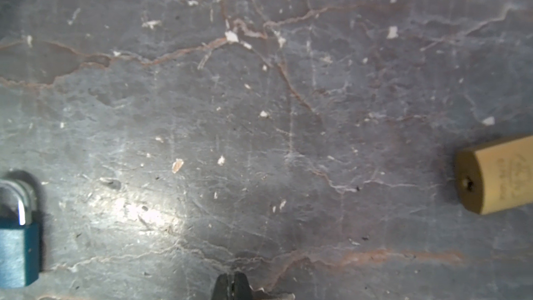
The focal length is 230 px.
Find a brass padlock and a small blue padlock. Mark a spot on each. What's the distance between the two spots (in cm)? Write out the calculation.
Brass padlock: at (504, 178), depth ≈ 8.6 cm
Small blue padlock: at (5, 242), depth ≈ 9.4 cm
Difference in the image plane ≈ 19.7 cm
Depth difference = 9.4 - 8.6 = 0.8 cm
Distance = √(difference in the image plane² + depth difference²) = √(19.7² + 0.8²) = 19.7 cm
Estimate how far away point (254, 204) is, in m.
0.10
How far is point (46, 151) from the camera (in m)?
0.10
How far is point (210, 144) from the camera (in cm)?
9.8
